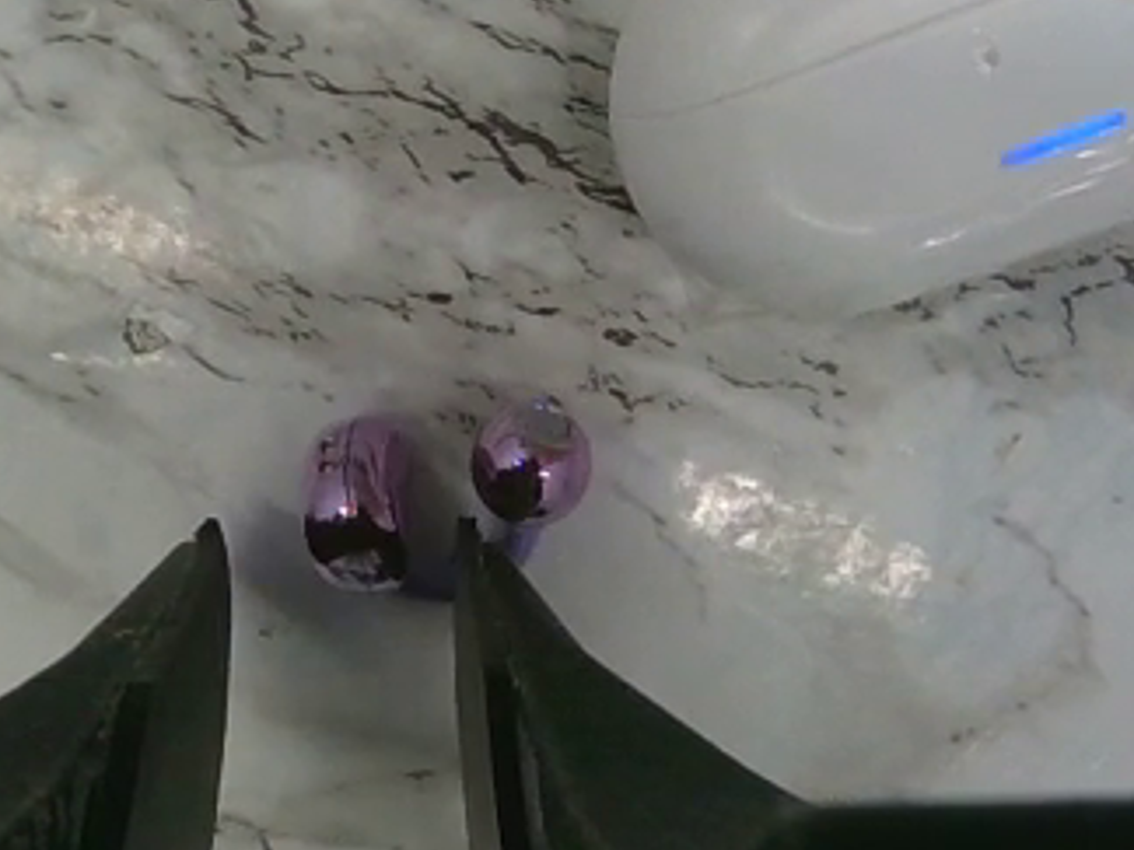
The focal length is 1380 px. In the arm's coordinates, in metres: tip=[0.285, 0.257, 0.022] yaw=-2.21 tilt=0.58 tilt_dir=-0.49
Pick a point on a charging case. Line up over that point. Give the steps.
Charging case: at (1020, 22)
Going straight down, the gripper lands at: (338, 577)
Gap right in the image ≈ 0.059 m
Gap up in the image ≈ 0.059 m
Image right, in the arm's axes = (cos(yaw), sin(yaw)) = (cos(-2.21), sin(-2.21)) = (-0.597, -0.803)
Image up, in the arm's axes = (-sin(yaw), cos(yaw)) = (0.803, -0.597)
Move = gap right × image right + gap up × image up = 0.059 × (-0.597, -0.803) + 0.059 × (0.803, -0.597) = (0.012, -0.083) m
Goal = tip + move = (0.285, 0.257) + (0.012, -0.083) = (0.297, 0.174) m
Distance to move = √(0.012² + (-0.083)²) = 0.084 m
Lined up before the move (within 0.02 m)? 0.084 ≥ 0.02, so no
